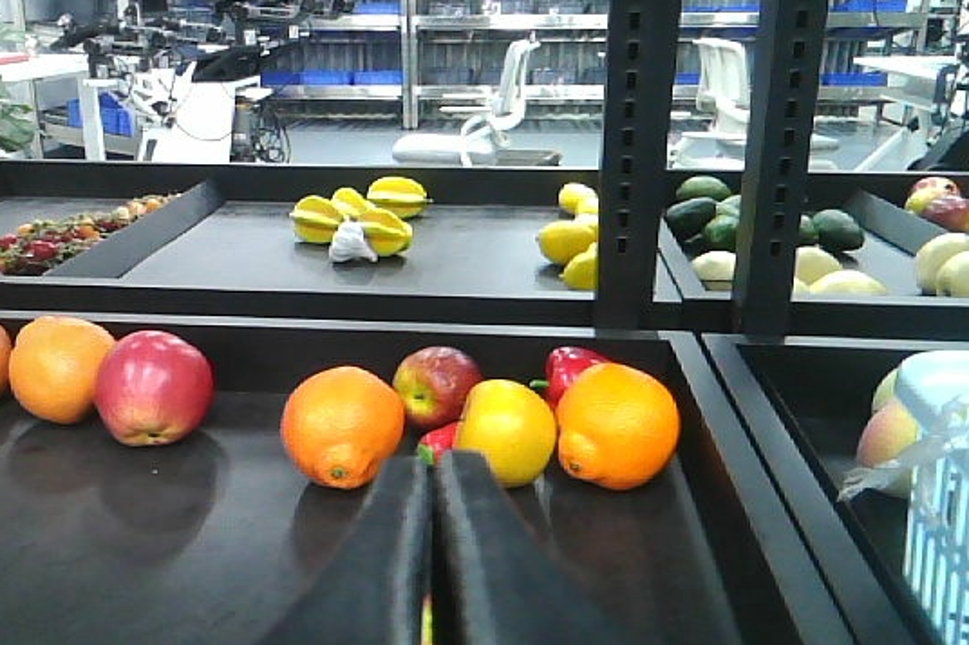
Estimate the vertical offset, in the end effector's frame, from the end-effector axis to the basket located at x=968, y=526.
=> The up/down move of the end effector in its own frame that lines it up with the basket located at x=968, y=526 is 211 millimeters down.
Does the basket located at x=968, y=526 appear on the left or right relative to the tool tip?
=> With respect to the fingers, the basket located at x=968, y=526 is located on the right.
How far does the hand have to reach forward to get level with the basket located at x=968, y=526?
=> The forward distance from the fingertips along the gripper's axis to the basket located at x=968, y=526 is 280 millimeters.
